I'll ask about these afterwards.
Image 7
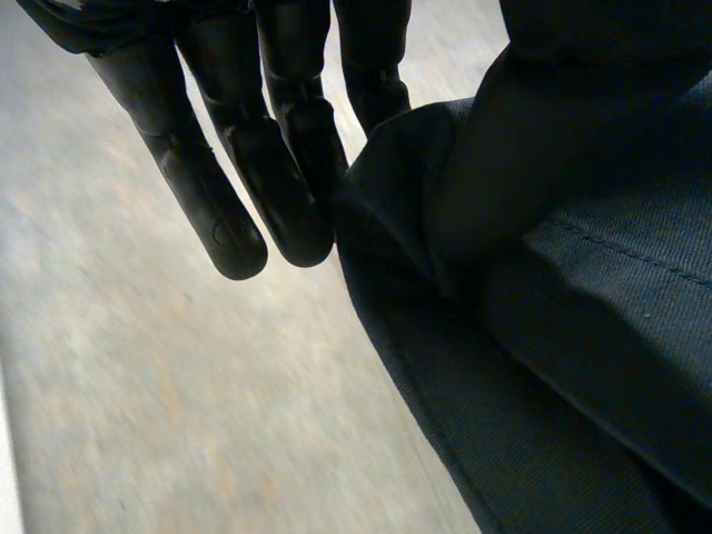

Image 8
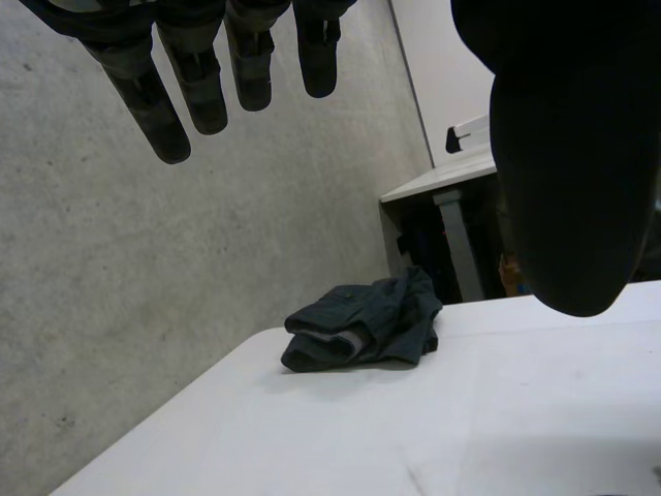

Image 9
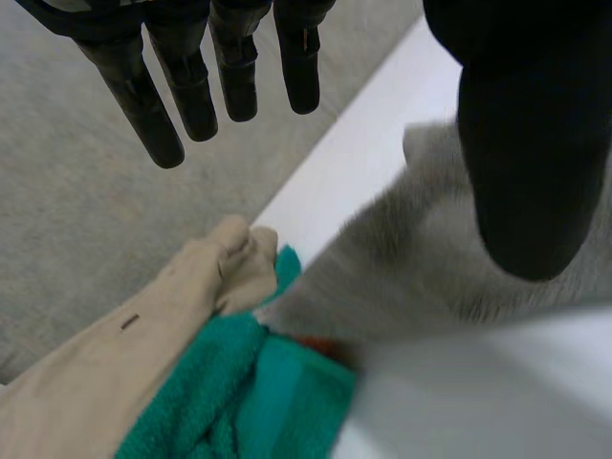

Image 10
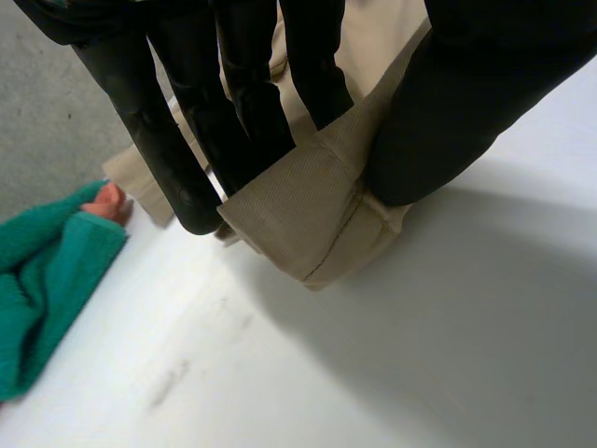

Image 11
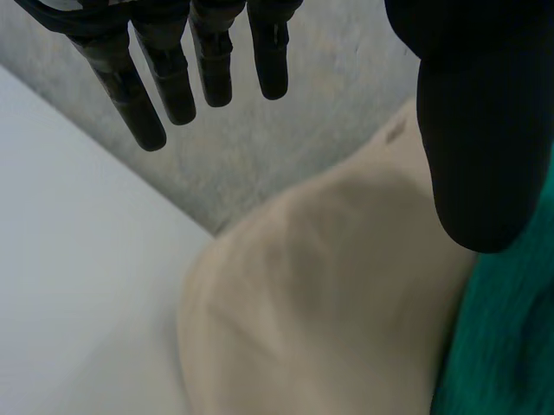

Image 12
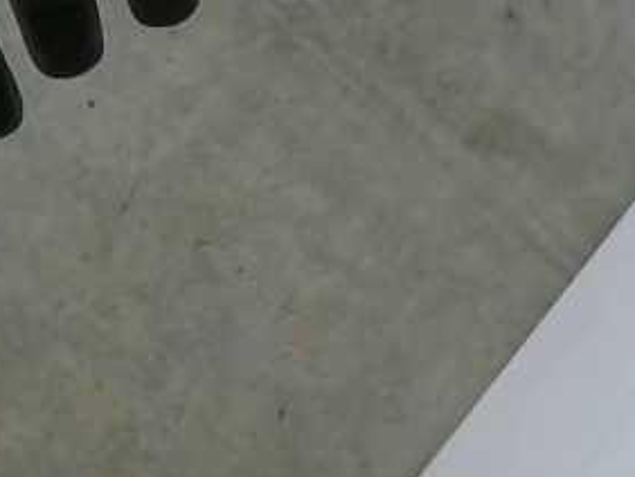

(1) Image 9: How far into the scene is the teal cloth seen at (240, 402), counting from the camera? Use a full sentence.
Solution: Relative to the camera, the teal cloth seen at (240, 402) sits at a depth of 21.5 cm.
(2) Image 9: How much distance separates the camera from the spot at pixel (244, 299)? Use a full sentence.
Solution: The camera is separated from the spot at pixel (244, 299) by 28.9 cm.
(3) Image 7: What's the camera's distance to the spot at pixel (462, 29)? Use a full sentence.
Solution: From where the picture was taken, the spot at pixel (462, 29) is about 108.9 cm away.
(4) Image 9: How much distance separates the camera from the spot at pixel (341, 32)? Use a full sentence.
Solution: Along the camera's viewing axis, the spot at pixel (341, 32) is 57.0 cm out.
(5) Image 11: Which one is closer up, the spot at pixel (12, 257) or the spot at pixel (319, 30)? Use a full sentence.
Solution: Comparing the spot at pixel (12, 257) with the spot at pixel (319, 30), the nearer to the camera is the spot at pixel (12, 257).
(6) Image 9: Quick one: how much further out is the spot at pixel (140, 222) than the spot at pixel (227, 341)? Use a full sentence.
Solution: The spot at pixel (140, 222) is more remote from the camera than the spot at pixel (227, 341) by 27.1 cm.
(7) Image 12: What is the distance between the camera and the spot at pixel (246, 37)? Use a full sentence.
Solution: Seen from the camera, the spot at pixel (246, 37) lies at a depth of 58.3 cm.
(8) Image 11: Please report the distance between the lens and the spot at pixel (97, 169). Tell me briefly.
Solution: The depth of the spot at pixel (97, 169) is 40.2 cm.
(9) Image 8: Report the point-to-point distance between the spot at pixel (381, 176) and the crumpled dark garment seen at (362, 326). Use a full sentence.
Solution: As the crow flies, the spot at pixel (381, 176) to the crumpled dark garment seen at (362, 326) is 136.3 cm.
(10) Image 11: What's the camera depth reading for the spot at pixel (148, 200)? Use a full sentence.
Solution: From the lens, the spot at pixel (148, 200) is about 42.6 cm away.
